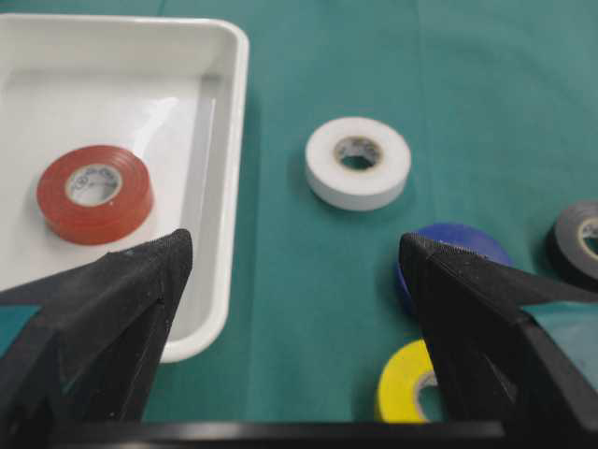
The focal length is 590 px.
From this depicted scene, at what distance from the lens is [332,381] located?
34.7cm

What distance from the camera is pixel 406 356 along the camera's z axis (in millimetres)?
338

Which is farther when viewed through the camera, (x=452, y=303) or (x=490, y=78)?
(x=490, y=78)

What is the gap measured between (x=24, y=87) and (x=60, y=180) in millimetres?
130

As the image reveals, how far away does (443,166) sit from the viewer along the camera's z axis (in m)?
0.450

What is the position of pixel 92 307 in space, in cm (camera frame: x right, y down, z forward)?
(-3.4, 1.5, 10.1)

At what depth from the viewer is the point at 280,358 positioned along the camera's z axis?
0.354 m

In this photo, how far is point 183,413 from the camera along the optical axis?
33.2cm

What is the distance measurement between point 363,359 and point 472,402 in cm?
23.6

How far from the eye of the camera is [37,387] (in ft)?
0.290

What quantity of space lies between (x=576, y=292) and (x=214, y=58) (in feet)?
1.383

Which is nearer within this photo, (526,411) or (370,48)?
(526,411)

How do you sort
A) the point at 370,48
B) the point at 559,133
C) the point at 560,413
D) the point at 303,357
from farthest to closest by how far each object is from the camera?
the point at 370,48 > the point at 559,133 > the point at 303,357 > the point at 560,413

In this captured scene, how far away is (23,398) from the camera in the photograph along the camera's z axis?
0.088 metres

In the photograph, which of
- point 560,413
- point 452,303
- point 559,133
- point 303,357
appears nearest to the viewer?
point 560,413

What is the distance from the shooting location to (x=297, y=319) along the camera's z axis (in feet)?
1.211

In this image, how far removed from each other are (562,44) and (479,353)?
50.4cm

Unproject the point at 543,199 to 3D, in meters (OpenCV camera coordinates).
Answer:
(0.186, -0.015, 0.435)

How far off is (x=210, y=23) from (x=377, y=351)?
0.938 feet

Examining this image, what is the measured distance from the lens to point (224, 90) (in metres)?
0.469

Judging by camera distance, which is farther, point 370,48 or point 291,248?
point 370,48

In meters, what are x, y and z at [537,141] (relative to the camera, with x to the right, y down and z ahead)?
(0.197, -0.062, 0.470)

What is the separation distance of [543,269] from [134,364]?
33.8 cm
